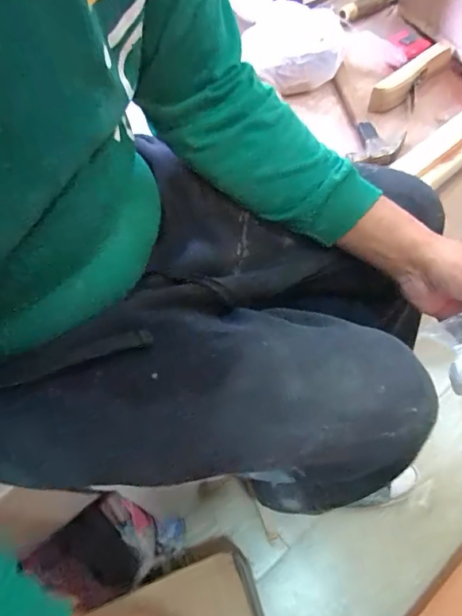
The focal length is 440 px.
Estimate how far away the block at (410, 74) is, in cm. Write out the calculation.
Edges: (367, 109), (452, 50)
Actual size ~ 17.6 cm
Apparent size = sqrt((452 - 367)**2 + (109 - 50)**2) = 103 px
Depth = focal length * actual size / apparent size = 440 * 17.6 / 103 = 75.2 cm
